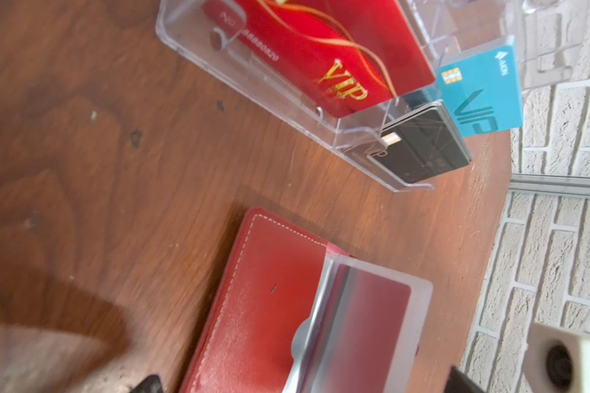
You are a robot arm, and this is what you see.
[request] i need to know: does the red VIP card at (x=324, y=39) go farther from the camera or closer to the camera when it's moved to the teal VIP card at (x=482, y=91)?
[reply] farther
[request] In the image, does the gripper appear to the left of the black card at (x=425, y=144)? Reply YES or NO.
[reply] YES
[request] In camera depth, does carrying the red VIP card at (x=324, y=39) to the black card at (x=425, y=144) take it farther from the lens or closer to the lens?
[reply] farther
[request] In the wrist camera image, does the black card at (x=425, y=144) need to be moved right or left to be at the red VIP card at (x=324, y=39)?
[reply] left
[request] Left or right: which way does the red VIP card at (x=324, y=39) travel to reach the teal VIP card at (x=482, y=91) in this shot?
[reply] right
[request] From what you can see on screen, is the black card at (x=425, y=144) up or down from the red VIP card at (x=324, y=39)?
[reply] down
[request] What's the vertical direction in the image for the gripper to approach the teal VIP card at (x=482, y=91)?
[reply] up
